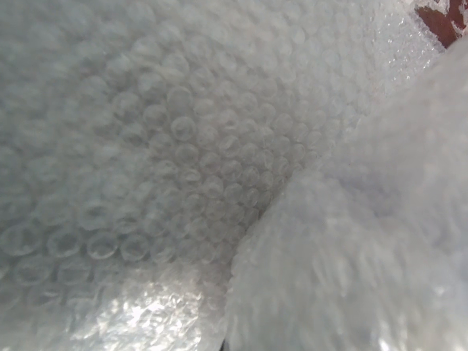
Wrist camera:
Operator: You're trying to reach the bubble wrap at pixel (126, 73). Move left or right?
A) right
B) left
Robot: B
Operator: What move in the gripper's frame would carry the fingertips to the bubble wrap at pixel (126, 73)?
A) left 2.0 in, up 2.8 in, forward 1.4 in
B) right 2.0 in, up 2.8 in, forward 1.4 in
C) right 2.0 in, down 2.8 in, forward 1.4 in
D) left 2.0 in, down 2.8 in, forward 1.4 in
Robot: A
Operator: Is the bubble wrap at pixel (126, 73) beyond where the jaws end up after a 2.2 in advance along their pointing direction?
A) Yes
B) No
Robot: B
